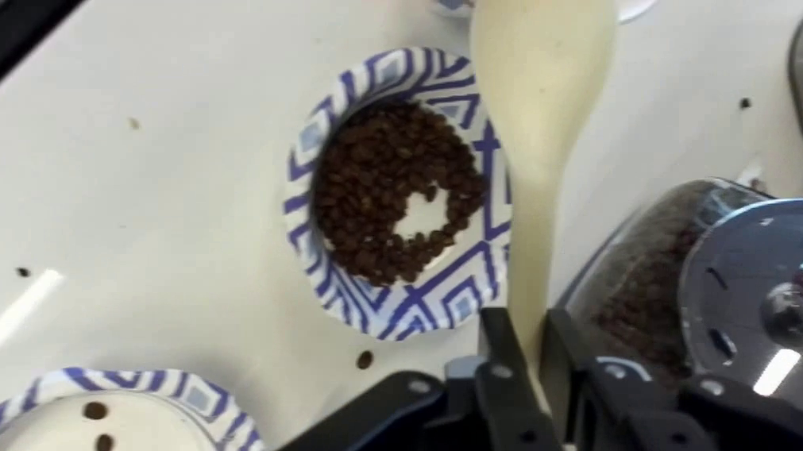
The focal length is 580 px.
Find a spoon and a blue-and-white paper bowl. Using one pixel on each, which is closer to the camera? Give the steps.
Spoon: pixel (541, 46), depth ≈ 14.1 cm
Blue-and-white paper bowl: pixel (421, 74), depth ≈ 28.2 cm
Depths: 14.1 < 28.2
Closer: spoon
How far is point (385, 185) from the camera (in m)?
0.313
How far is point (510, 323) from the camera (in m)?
0.157
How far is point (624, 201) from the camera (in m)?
0.428
